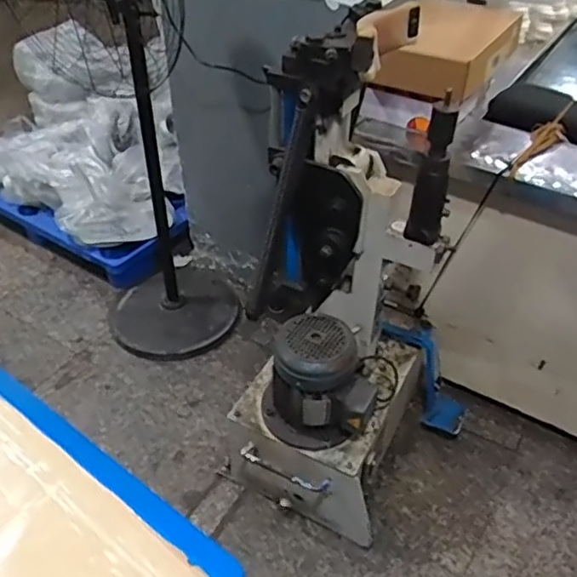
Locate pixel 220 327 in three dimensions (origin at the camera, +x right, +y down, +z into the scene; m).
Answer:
(-0.200, 0.114, 1.784)

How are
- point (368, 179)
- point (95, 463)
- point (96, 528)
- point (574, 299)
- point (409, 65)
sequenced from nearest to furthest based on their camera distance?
point (96, 528)
point (95, 463)
point (368, 179)
point (409, 65)
point (574, 299)

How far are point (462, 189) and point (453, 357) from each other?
489 mm

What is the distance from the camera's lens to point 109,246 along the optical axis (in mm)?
1947

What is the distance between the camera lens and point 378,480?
4.738 feet

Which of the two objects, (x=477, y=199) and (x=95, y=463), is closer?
(x=95, y=463)

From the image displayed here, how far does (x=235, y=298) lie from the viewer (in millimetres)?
1850

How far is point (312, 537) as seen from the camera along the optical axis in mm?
1345

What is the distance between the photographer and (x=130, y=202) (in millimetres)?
1915

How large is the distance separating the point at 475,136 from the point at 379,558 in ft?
3.140

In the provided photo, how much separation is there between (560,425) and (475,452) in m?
0.228

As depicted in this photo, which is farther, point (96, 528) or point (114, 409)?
point (114, 409)

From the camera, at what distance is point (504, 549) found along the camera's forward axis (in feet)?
4.402

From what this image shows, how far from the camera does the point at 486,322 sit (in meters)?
1.477

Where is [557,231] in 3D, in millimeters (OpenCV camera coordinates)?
(551, -116, 1242)

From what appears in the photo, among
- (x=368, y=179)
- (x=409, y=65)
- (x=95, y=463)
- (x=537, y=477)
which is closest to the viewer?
(x=95, y=463)

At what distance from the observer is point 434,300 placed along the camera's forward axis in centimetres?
151.5

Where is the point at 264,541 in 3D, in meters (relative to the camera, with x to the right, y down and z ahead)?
(-0.054, 0.560, 1.338)

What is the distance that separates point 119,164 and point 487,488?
1.462 meters

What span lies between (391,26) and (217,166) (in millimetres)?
888

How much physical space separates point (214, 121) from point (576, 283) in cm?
100.9

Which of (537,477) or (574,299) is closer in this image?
(574,299)

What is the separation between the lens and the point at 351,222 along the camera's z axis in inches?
43.50
